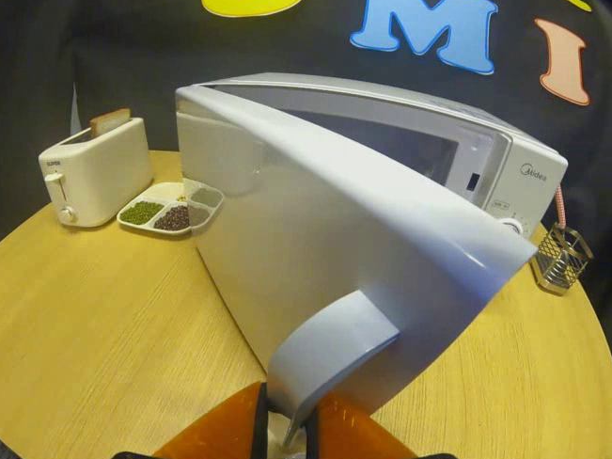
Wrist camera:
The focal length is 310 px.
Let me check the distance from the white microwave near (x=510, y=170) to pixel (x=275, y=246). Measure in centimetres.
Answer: I'd say 23.1 cm.
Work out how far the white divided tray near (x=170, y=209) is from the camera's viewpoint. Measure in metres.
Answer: 0.487 m from the camera.
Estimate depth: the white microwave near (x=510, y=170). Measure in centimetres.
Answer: That's 23.8 cm.
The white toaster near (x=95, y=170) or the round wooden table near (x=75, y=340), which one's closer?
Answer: The round wooden table sits closer.
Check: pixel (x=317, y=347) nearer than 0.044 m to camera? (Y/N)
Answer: N
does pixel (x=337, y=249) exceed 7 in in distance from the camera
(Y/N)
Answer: N
